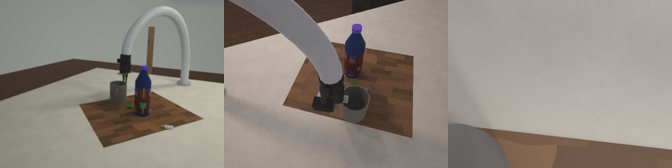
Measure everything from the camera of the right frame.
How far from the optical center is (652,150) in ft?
0.626

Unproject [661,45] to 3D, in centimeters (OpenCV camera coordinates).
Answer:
(7.8, -2.9, 19.0)

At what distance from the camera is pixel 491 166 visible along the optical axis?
0.146m

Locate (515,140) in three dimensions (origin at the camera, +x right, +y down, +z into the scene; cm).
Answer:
(-3.5, 4.5, 18.4)

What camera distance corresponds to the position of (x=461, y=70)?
7.12 inches

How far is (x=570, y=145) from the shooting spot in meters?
0.187

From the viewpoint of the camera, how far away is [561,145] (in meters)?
0.186

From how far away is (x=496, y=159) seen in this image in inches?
6.23

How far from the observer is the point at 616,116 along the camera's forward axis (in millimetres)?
189

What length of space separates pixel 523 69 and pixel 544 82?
19 millimetres

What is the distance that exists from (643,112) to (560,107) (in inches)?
2.57

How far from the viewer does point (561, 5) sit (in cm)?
18.5

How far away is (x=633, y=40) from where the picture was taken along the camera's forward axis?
18.9cm

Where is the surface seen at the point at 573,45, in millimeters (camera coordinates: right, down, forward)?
(10, -29, 186)
